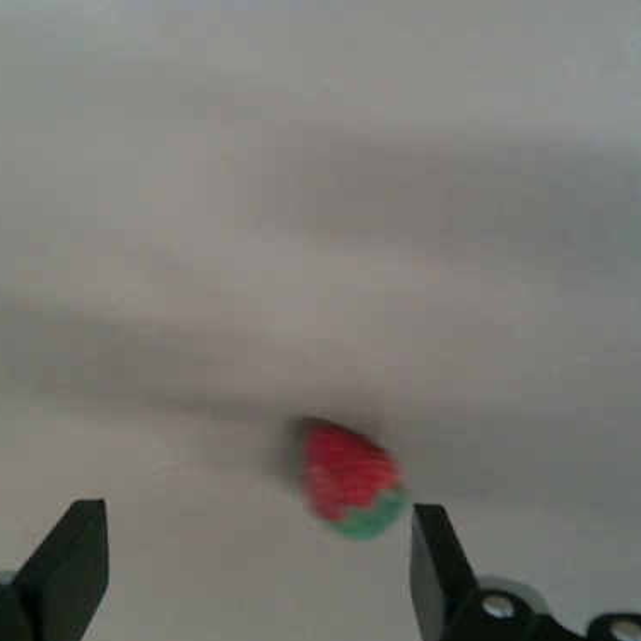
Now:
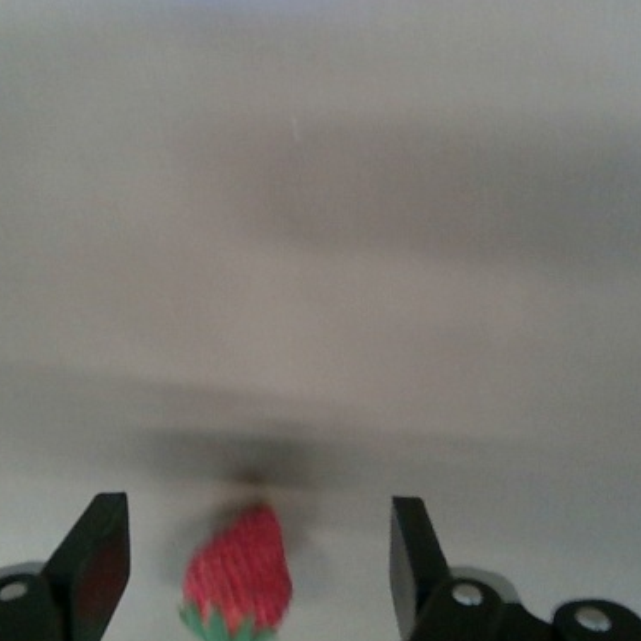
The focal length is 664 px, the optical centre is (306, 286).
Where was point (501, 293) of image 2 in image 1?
[311, 557]
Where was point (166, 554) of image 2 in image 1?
out of view
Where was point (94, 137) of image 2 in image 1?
[43, 457]
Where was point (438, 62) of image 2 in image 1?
[266, 430]
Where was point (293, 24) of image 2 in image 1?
[174, 404]
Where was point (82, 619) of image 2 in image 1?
on the gripper
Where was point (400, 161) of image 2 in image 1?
[243, 481]
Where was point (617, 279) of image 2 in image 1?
[385, 552]
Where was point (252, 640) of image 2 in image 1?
out of view
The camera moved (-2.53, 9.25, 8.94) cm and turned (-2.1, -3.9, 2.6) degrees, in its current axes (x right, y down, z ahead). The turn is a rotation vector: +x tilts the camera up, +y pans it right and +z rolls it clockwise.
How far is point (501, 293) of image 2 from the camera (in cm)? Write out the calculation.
Match in image 1: (311, 557)
Lens distortion: small
Corrected for the turn = (311, 557) rotated by (2.1, 3.9, -2.6) degrees = (368, 528)
Shift in y = 528 - 293 = 235 px
Pixels from centre = 528 - 286 = 242 px
Depth = (focal length × move down - pixels from centre × move ahead) / shift = (664 × 9.25 - 242 × 8.94) / 235 = (6142 - 2163.48) / 235 = 3978.52 / 235 = 16.9 cm
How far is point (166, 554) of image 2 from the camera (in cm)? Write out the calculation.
Match in image 1: out of view, so can't triangulate
Depth by eye ≈ 20.4 cm
